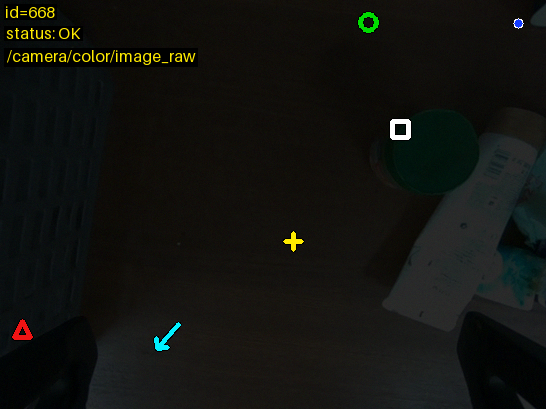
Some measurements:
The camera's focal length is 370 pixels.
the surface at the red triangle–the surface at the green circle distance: 39 centimetres
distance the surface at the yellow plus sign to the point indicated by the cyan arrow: 19 centimetres
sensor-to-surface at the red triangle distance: 27 centimetres
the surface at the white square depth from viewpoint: 28 centimetres
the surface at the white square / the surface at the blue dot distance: 19 centimetres
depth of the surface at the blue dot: 35 centimetres
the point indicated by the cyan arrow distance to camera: 39 centimetres
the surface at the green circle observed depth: 35 centimetres
